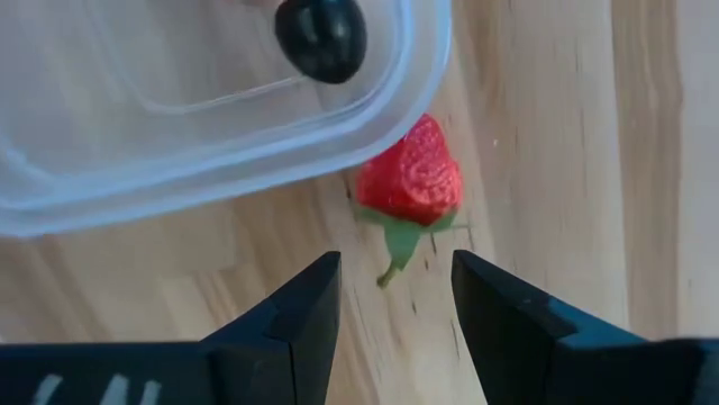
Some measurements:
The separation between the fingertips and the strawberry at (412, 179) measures 1 inch.
